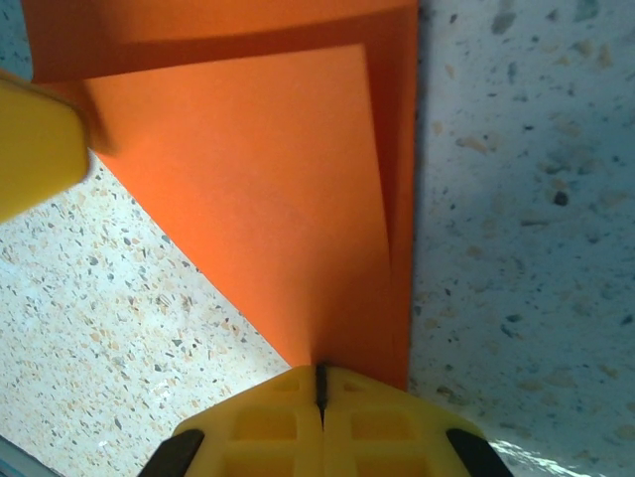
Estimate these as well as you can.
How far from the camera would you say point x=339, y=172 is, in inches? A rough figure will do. around 3 in
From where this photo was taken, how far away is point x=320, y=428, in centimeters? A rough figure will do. around 6 cm
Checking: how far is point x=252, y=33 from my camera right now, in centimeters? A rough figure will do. around 7 cm
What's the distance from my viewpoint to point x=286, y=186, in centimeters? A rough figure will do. around 8 cm
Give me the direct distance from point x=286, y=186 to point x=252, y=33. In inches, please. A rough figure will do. around 1 in
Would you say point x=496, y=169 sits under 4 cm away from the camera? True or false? false
